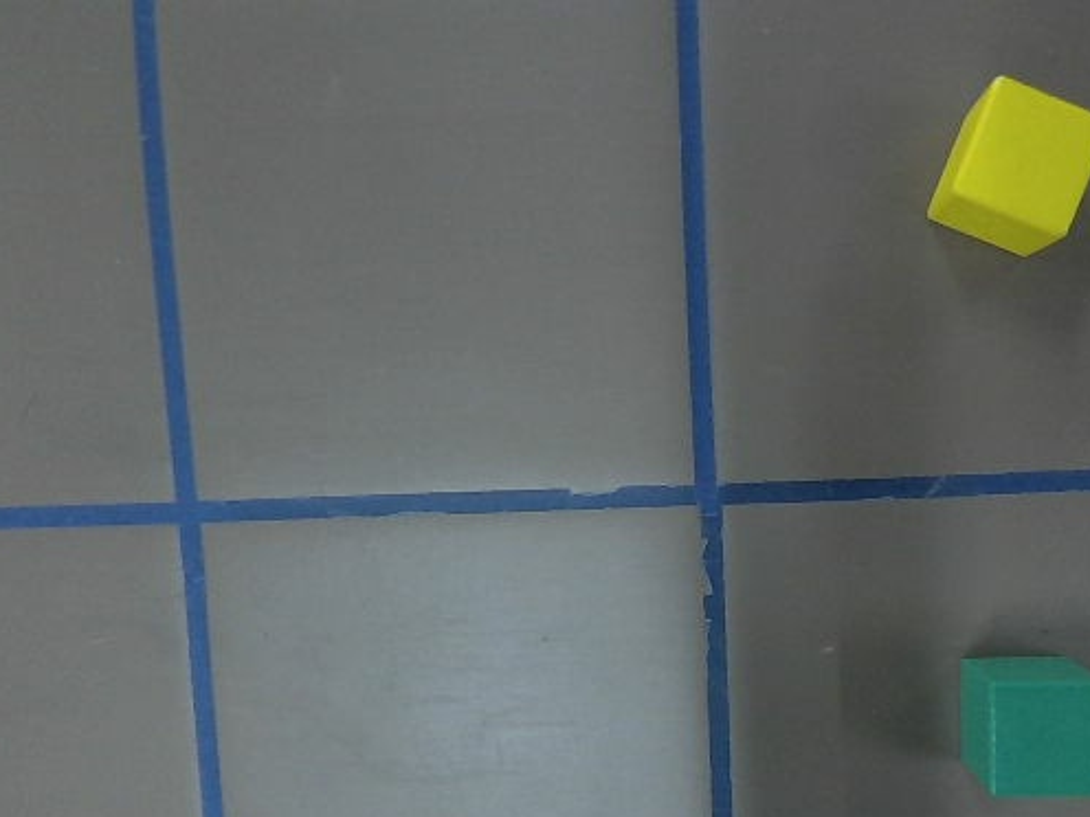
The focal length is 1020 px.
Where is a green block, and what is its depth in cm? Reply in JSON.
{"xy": [1033, 712], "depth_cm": 43.1}
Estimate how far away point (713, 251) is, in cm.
45.8
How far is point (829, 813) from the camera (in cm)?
48.0
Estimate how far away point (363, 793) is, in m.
0.484
